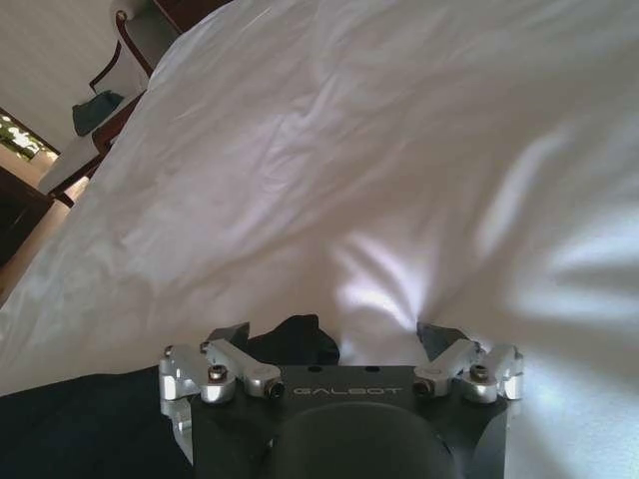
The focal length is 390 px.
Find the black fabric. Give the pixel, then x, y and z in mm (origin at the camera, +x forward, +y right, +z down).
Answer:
[295, 339], at (229, -12, 57)

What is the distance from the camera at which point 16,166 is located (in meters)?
4.420

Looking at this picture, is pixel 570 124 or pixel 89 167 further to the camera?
pixel 89 167

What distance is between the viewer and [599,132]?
0.202 meters

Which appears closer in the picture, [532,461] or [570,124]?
[532,461]

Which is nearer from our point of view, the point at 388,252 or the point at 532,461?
the point at 532,461

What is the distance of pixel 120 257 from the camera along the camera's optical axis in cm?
48.4

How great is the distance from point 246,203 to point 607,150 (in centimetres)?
30.0

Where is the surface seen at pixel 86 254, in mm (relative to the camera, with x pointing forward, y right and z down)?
(532, -314, 17)

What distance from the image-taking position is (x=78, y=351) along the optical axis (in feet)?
1.322

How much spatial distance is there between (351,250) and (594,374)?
154 millimetres

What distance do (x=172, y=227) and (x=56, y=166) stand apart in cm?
379.6

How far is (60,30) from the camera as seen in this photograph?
3.176 metres

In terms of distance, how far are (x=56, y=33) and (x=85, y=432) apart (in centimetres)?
397.8

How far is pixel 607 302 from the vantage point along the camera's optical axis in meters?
0.159

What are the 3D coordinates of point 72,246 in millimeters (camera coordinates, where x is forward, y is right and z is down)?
(594, -372, 7)

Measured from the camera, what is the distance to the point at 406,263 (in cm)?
23.5

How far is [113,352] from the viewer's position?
14.43 inches
